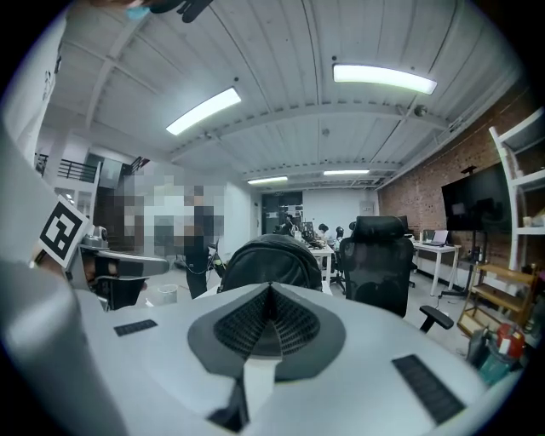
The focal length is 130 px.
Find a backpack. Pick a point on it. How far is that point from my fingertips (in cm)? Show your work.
Where the fingertips would meet: pixel (263, 281), depth ≈ 10.7 cm
Backpack: pixel (268, 260), depth ≈ 34.4 cm
Forward = object depth - fingertip depth = 34.4 - 10.7 = 23.7 cm
Right of the fingertips ≈ 0.1 cm
Down from the fingertips ≈ 5.3 cm
Total distance = √(forward² + right² + down²) = √(23.7² + 0.1² + 5.3²) = 24.3 cm
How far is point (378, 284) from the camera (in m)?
0.60
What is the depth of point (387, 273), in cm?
59.8
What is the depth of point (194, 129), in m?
1.89
